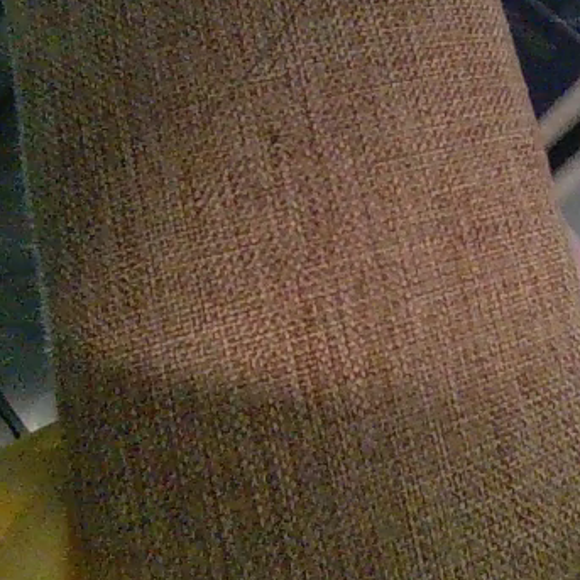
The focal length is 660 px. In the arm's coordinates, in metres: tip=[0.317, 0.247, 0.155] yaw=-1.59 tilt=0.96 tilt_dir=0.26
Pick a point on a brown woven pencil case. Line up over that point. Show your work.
Brown woven pencil case: pixel (310, 217)
Where the gripper would land: (371, 449)
Gap right in the image ≈ 0.008 m (measured parallel to the ground, though from here the point appears left of the landing spot)
Gap up in the image ≈ 0.018 m
Image right, in the arm's axes = (cos(yaw), sin(yaw)) = (cos(-1.59), sin(-1.59)) = (-0.019, -1.000)
Image up, in the arm's axes = (-sin(yaw), cos(yaw)) = (1.000, -0.019)
Move = gap right · image right + gap up · image up = 0.008 · (-0.019, -1.000) + 0.018 · (1.000, -0.019) = (0.018, -0.008) m
New position = tip + move = (0.317, 0.247) + (0.018, -0.008) = (0.335, 0.239) m
Distance to move = √(0.018² + (-0.008)²) = 0.01970 m
Lined up before the move (within 0.02 m)? 0.01970 < 0.02, so yes
